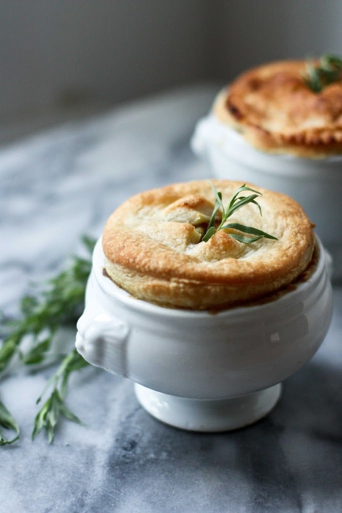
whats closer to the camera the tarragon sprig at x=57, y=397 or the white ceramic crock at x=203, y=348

Measured from the camera, the closer of the tarragon sprig at x=57, y=397 and the white ceramic crock at x=203, y=348 is the white ceramic crock.

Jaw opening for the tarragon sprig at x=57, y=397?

From the image, the width of the tarragon sprig at x=57, y=397 is estimated at 2.7 cm.

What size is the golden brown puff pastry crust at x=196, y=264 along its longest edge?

The physical length of the golden brown puff pastry crust at x=196, y=264 comes to roughly 10.2 cm.

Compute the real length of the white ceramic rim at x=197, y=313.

Physically, the white ceramic rim at x=197, y=313 is about 9.9 cm in length.

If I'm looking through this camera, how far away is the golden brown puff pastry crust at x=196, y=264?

Seen from the camera, the golden brown puff pastry crust at x=196, y=264 lies at a depth of 43.8 cm.

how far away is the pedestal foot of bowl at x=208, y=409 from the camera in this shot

Seen from the camera, the pedestal foot of bowl at x=208, y=409 lies at a depth of 48.1 cm.

